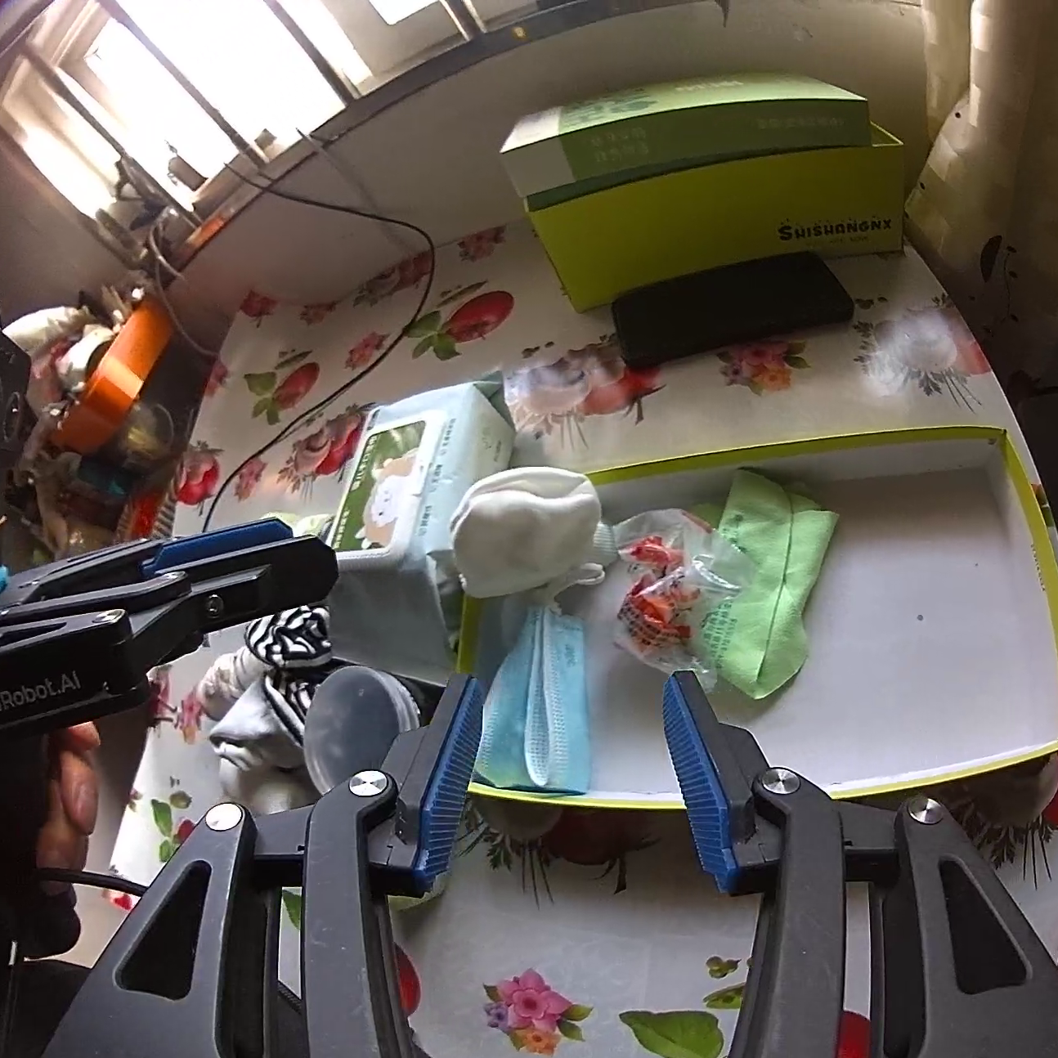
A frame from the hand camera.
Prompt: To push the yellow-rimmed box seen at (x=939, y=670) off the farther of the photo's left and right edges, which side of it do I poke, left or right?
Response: right

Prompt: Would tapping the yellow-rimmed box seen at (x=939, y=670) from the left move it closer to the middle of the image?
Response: no

